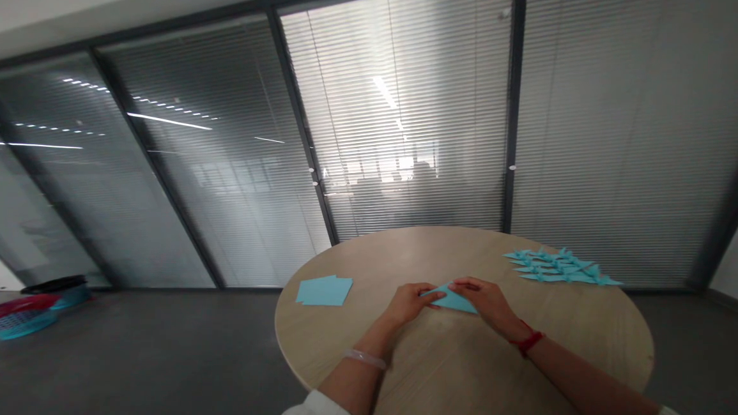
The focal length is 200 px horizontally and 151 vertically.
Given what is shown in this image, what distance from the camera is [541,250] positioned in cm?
58.0

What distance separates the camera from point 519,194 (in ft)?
3.507

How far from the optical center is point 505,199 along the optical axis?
1.105 m

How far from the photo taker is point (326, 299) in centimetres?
51.3

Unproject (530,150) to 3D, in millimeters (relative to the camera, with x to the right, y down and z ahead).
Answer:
(838, -391, 991)

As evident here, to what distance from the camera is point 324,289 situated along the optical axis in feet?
1.833

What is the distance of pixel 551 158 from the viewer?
38.42 inches

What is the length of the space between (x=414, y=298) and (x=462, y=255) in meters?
0.370

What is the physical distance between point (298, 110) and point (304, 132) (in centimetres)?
13.7

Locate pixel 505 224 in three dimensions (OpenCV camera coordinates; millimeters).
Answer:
(823, 133, 1144)

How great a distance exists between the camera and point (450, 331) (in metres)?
0.357

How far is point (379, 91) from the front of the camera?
263.6cm

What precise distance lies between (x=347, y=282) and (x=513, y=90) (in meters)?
1.292

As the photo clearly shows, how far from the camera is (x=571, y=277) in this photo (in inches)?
17.59

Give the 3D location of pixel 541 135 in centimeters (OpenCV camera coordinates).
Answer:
(87.9, -49.0, 96.7)
